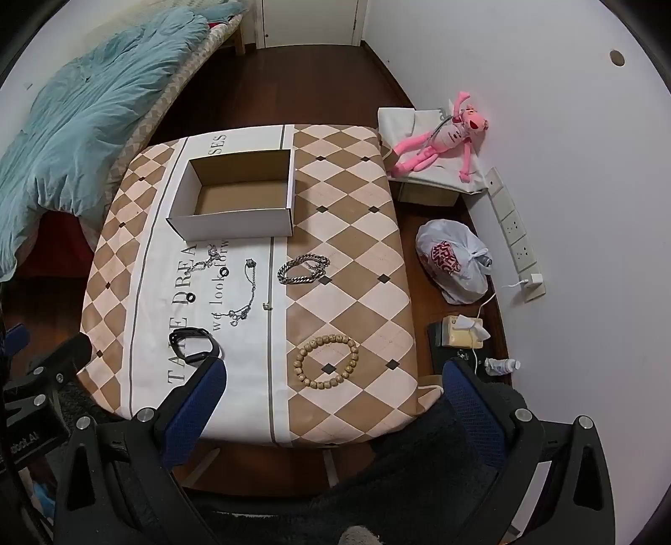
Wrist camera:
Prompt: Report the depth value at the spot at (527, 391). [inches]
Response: 23 inches

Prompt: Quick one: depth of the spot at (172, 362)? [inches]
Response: 12 inches

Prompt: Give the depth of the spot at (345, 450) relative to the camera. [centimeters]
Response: 63 centimeters

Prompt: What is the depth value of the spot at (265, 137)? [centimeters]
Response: 47 centimeters

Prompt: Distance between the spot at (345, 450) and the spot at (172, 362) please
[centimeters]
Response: 58 centimeters

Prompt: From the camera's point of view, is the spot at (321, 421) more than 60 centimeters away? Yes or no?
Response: no

